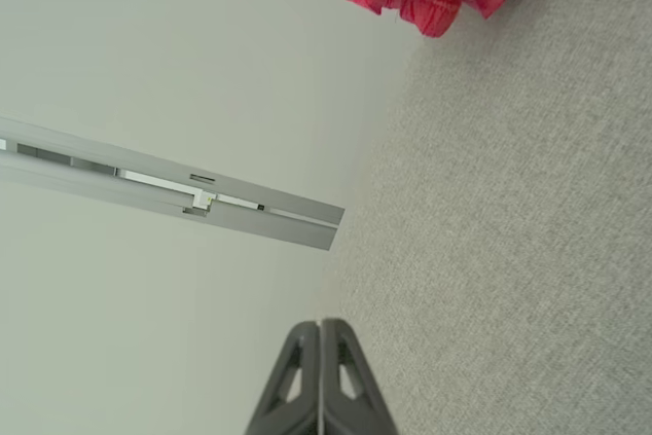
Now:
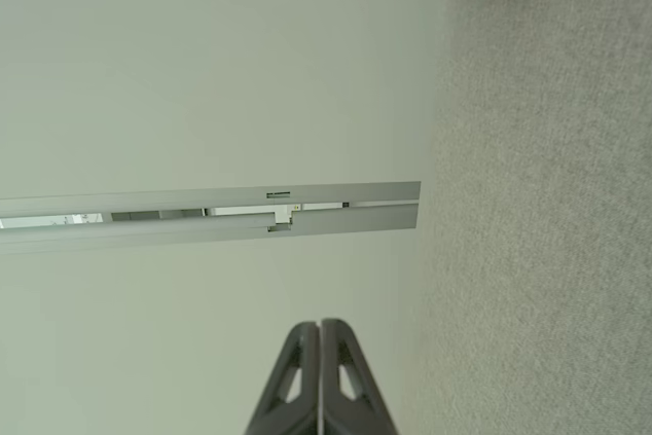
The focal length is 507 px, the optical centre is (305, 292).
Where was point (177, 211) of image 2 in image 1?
[89, 163]
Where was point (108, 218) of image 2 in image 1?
[12, 148]
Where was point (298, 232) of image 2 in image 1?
[212, 222]
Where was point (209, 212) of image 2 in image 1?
[123, 174]
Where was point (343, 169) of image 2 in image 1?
[272, 174]
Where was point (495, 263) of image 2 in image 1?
[398, 294]
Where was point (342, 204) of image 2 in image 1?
[258, 206]
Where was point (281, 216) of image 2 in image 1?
[200, 200]
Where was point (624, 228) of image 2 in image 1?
[519, 287]
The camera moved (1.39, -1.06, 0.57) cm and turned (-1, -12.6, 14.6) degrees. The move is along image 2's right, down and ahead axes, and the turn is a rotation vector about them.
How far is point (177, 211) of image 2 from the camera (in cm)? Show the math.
Same point in image 1: (89, 163)
Lens distortion: small
Without the rotation = (89, 163) rotated by (1, 12.6, -14.6) degrees = (185, 204)
Shift in x = 185 - 177 = 8 px, too small to triangulate
Estimated depth ≈ 76.3 cm
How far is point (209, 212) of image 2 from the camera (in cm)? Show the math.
Same point in image 1: (123, 174)
Lens distortion: small
Without the rotation = (123, 174) rotated by (1, 12.6, -14.6) degrees = (217, 205)
Shift in x = 217 - 209 = 8 px, too small to triangulate
Estimated depth ≈ 76.6 cm
